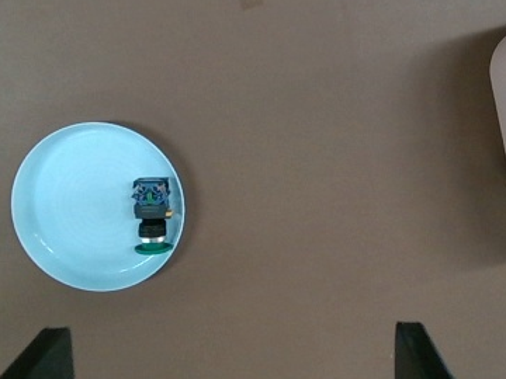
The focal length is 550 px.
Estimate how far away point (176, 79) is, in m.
0.581
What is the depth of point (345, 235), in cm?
60.0
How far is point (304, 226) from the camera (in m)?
0.599
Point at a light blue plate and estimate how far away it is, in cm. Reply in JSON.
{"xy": [72, 195], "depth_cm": 59.3}
